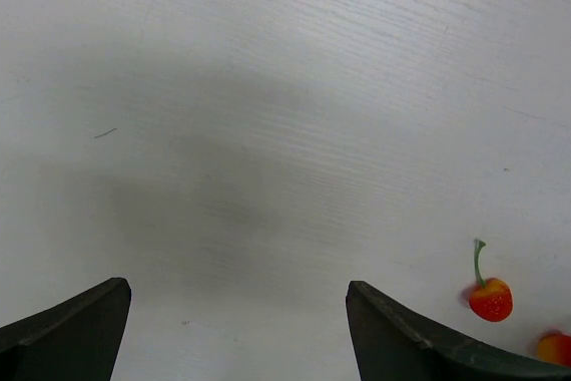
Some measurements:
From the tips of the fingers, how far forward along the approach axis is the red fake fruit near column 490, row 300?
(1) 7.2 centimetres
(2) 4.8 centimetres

2

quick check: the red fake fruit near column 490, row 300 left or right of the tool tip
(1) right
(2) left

1

